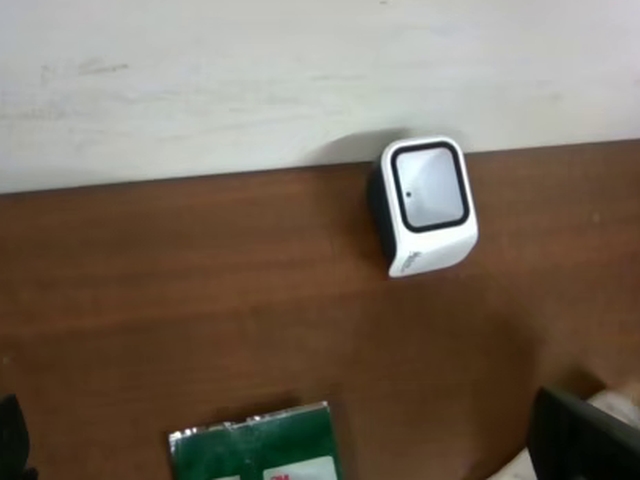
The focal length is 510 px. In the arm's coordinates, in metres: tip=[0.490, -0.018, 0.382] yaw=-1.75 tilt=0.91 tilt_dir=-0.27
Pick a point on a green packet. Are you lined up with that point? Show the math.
Green packet: at (256, 466)
Spot straight below the gripper: (226, 468)
Offset right in the picture ≈ 0.025 m
Offset up in the picture ≈ 0.002 m
Picture right, in the arm's axes = (cos(yaw), sin(yaw)) = (cos(-1.75), sin(-1.75)) = (-0.178, -0.984)
Picture up, in the arm's axes = (-sin(yaw), cos(yaw)) = (0.984, -0.178)
Move = offset right × picture right + offset up × picture up = 0.025 × (-0.178, -0.984) + 0.002 × (0.984, -0.178) = (-0.002, -0.025) m
New position = tip + move = (0.490, -0.018) + (-0.002, -0.025) = (0.488, -0.043) m
Length of the move = √((-0.002)² + (-0.025)²) = 0.025 m
Lined up (within 0.02 m)? 0.025 ≥ 0.02, so no
